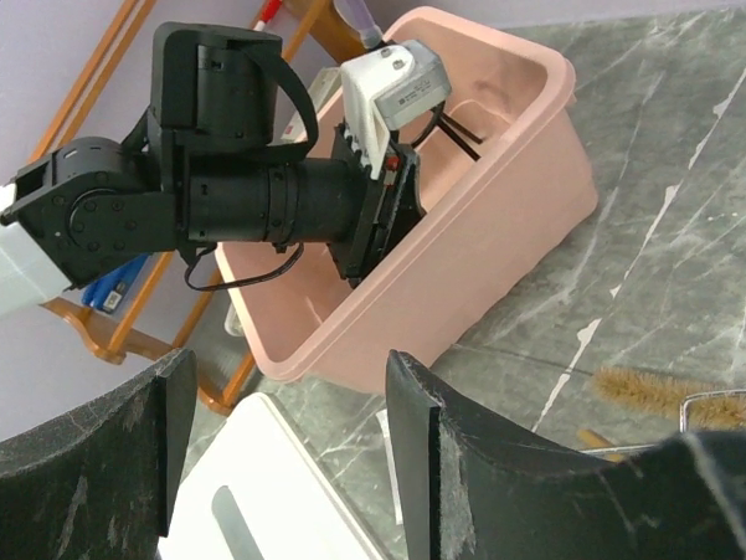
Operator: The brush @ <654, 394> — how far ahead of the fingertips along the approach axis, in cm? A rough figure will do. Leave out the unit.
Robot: 9
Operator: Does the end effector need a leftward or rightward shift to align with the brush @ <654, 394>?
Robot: right
